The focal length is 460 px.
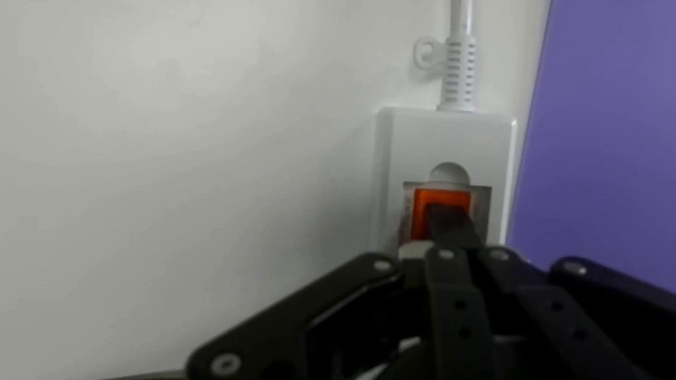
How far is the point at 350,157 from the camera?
0.662ft

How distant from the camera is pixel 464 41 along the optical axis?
0.179m

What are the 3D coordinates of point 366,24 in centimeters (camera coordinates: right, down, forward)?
(1.2, -6.9, 19.3)

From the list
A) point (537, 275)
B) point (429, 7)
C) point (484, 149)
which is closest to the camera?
point (537, 275)

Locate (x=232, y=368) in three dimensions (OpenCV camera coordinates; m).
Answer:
(-0.019, 0.033, 0.086)

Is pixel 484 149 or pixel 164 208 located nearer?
pixel 484 149

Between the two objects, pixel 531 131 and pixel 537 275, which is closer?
pixel 537 275

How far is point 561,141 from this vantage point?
0.201 meters

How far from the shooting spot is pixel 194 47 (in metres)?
0.194

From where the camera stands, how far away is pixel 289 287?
0.692 ft

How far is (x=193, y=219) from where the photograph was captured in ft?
0.673

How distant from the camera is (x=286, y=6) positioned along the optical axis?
192 millimetres

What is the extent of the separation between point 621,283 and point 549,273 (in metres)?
0.017

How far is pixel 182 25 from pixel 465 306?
161mm

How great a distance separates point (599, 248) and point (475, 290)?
0.141 m

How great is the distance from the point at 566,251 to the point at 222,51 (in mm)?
177

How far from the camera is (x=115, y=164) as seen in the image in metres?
0.201
